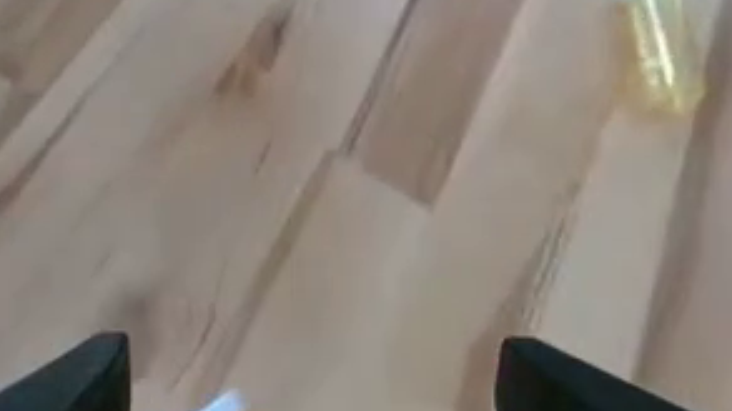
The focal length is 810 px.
[INFO] the spot at pixel (517, 156) depth (from camera) (mm): 325
[INFO] estimated depth of the spot at pixel (111, 53) (mm): 274
[INFO] the spot at pixel (467, 224) depth (from camera) (mm): 300
[INFO] the spot at pixel (196, 374) or the spot at pixel (434, 196) in front: spot at pixel (196, 374)
[INFO] measured depth of the spot at pixel (171, 136) (mm): 268
[INFO] camera depth of the spot at pixel (710, 347) (mm): 320
